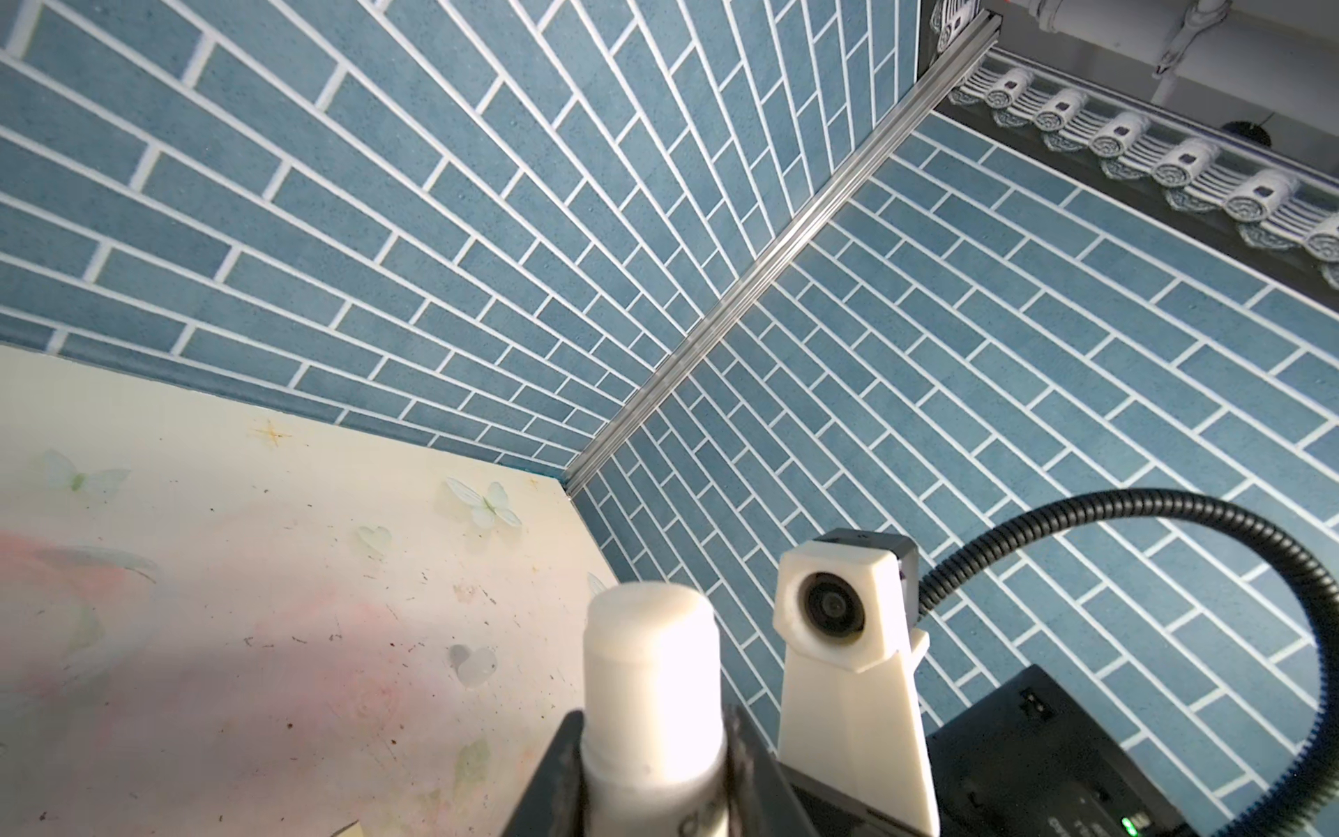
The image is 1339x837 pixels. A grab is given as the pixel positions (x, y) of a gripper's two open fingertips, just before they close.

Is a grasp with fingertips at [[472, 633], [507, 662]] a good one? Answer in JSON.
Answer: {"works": false, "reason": "misses"}

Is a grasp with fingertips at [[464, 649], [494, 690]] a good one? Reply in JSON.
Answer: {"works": true}

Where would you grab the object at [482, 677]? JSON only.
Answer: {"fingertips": [[458, 655], [495, 686]]}

